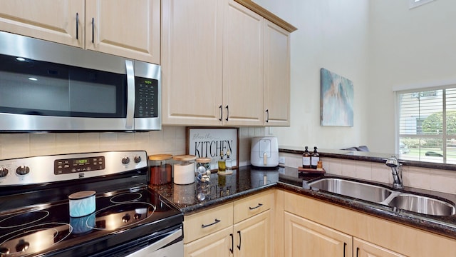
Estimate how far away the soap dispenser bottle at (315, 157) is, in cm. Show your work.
Opposite edges: (315, 146), (315, 169)
Physical size ≈ 20.0 cm
Apparent size = 169 − 146 = 23 px
Focal length ≈ 210 px
Distance from the camera = focal length × physical size / apparent size = 210 × 20.0 / 23 = 182.6 cm
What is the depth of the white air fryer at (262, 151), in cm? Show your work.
Opposite edges: (265, 136), (265, 167)
Physical size ≈ 30.0 cm
Apparent size = 167 − 136 = 31 px
Distance from the camera = focal length × physical size / apparent size = 210 × 30.0 / 31 = 203.2 cm
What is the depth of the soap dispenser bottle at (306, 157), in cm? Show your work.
Opposite edges: (306, 146), (306, 168)
Physical size ≈ 19.7 cm
Apparent size = 168 − 146 = 22 px
Distance from the camera = focal length × physical size / apparent size = 210 × 19.7 / 22 = 188.0 cm
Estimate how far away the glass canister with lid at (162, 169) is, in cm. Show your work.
Opposite edges: (160, 153), (160, 185)
Physical size ≈ 21.3 cm
Apparent size = 185 − 153 = 32 px
Distance from the camera = focal length × physical size / apparent size = 210 × 21.3 / 32 = 139.8 cm
